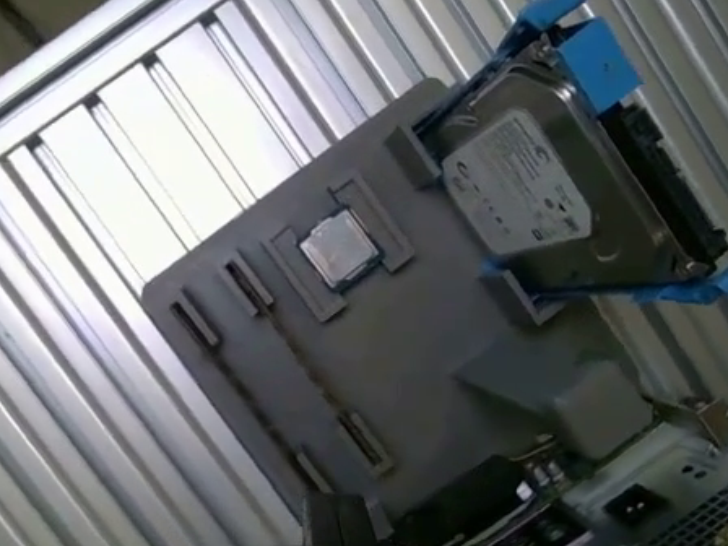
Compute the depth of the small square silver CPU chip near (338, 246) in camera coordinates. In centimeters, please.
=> 34.4
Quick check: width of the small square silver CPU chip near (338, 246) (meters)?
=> 0.032
